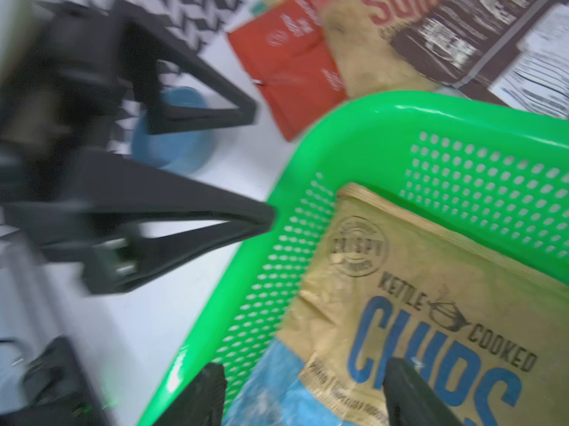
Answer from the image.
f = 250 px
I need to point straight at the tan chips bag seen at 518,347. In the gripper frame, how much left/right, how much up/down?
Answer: 5.5 inches right; 1.9 inches down.
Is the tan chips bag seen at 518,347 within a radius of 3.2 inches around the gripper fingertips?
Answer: No.
